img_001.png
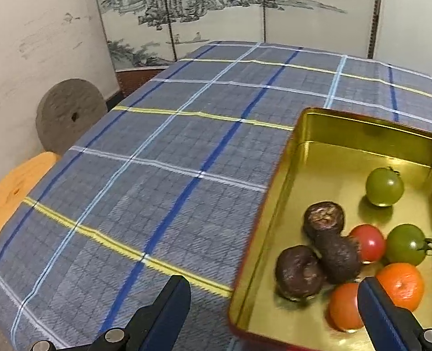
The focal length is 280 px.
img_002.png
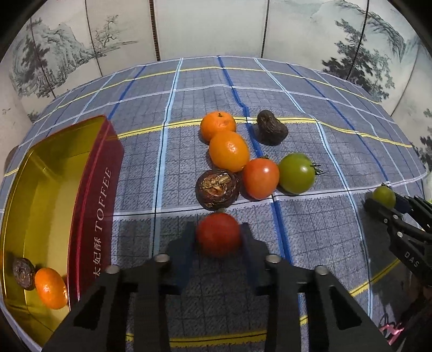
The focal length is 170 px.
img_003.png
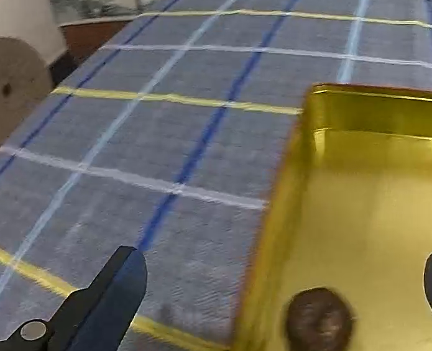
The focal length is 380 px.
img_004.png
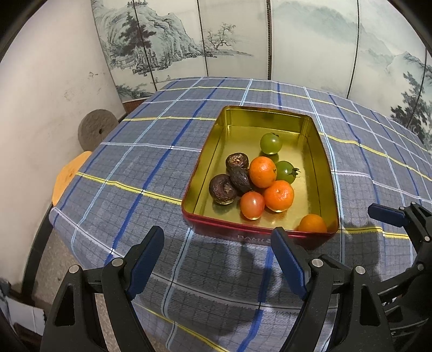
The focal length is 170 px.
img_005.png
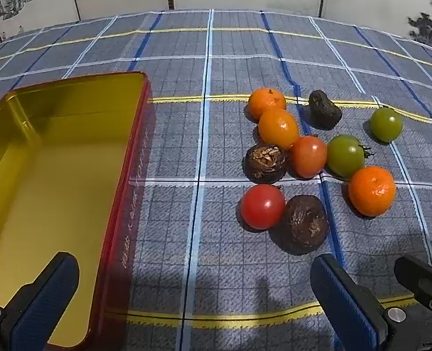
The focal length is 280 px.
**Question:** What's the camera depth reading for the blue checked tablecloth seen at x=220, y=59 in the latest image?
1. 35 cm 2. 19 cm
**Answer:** 1.

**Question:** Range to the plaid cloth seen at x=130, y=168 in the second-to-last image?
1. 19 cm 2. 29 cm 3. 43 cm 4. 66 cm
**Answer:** 2.

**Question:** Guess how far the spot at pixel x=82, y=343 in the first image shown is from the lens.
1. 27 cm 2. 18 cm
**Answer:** 2.

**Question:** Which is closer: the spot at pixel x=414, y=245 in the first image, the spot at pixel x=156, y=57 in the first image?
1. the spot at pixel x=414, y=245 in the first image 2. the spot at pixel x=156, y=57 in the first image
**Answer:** 1.

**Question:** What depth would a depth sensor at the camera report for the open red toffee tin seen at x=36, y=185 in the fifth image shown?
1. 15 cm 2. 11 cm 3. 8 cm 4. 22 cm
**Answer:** 4.

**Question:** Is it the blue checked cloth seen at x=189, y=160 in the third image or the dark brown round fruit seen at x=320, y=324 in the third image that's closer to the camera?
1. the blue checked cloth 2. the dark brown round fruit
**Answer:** 2.

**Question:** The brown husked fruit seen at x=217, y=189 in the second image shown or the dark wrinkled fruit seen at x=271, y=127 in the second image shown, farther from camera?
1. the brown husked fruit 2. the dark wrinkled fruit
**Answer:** 2.

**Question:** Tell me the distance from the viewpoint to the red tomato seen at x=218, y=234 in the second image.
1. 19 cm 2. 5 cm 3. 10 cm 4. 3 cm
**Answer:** 3.

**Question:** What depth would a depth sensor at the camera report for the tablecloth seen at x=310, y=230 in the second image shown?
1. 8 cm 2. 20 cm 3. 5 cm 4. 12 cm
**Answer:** 4.

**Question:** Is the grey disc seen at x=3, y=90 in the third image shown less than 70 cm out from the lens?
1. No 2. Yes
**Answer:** 1.

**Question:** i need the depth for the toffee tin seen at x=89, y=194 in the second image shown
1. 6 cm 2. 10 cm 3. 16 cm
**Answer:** 2.

